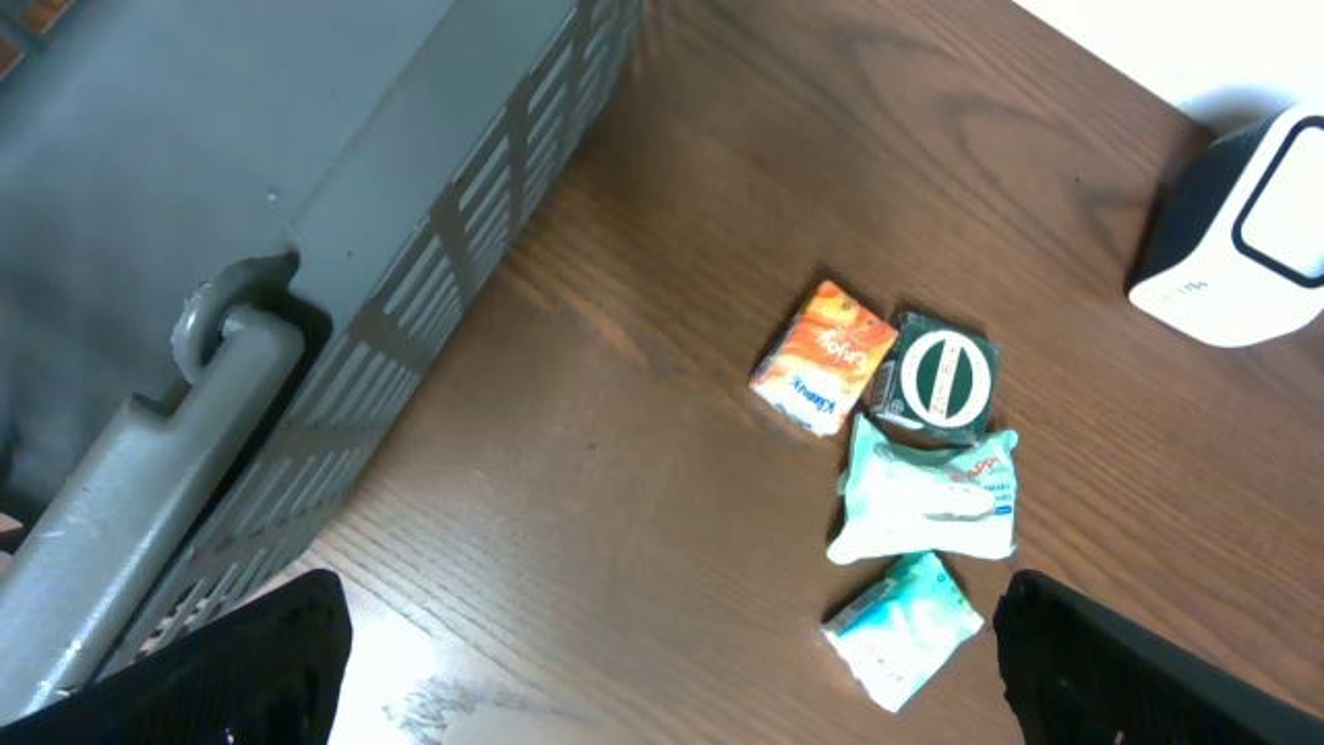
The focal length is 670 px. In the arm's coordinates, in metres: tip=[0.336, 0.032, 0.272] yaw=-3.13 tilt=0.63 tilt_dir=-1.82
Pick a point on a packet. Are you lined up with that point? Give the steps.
Packet: pixel (907, 621)
Going straight down, the gripper lands at: (567, 511)
Error right in the picture: about 0.179 m
Error up in the picture: about -0.057 m
Picture right, in the arm's axes = (cos(yaw), sin(yaw)) = (cos(-3.13), sin(-3.13)) = (-1.000, -0.012)
Picture up, in the arm's axes = (-sin(yaw), cos(yaw)) = (0.012, -1.000)
Move = error right * picture right + error up * picture up = 0.179 * (-1.000, -0.012) + (-0.057) * (0.012, -1.000) = (-0.180, 0.055) m
Target = tip + move = (0.336, 0.032) + (-0.180, 0.055) = (0.156, 0.087) m
Length of the move = sqrt((-0.180)^2 + 0.055^2) = 0.188 m
Lined up (within 0.02 m)? 0.188 >= 0.02, so no
